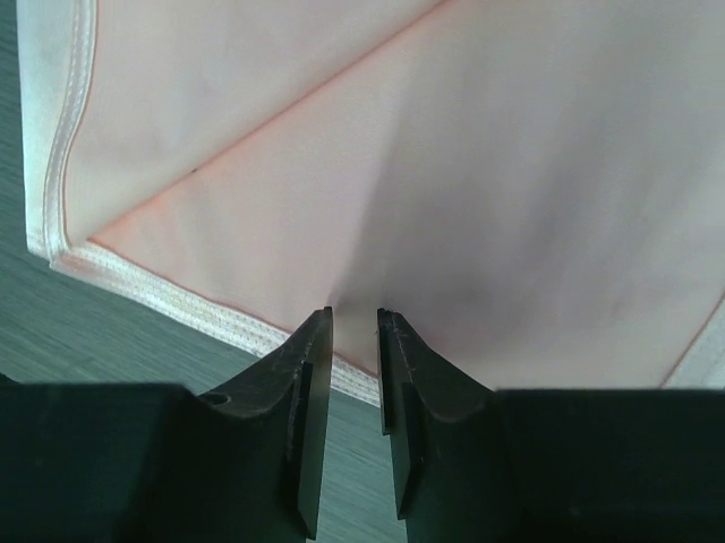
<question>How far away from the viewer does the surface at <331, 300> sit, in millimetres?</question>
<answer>155</answer>
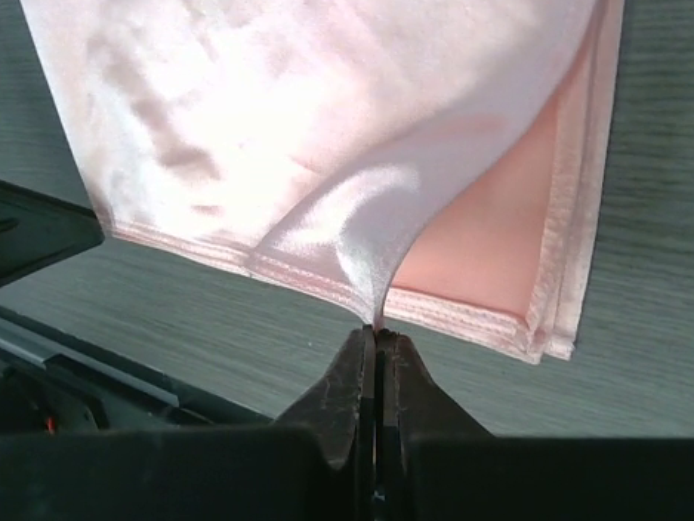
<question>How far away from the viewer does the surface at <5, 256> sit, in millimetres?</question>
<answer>274</answer>
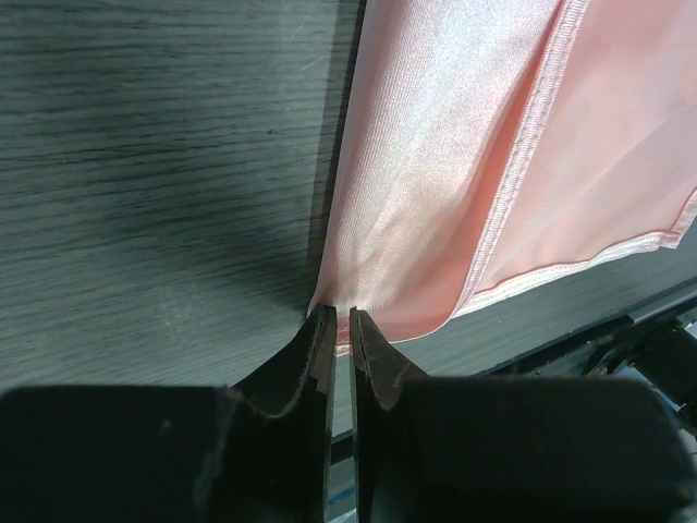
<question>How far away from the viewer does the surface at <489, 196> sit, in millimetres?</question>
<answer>150</answer>
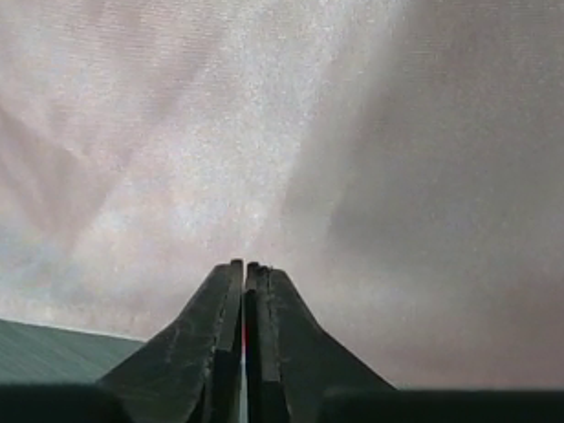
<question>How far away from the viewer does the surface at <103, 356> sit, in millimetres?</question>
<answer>227</answer>
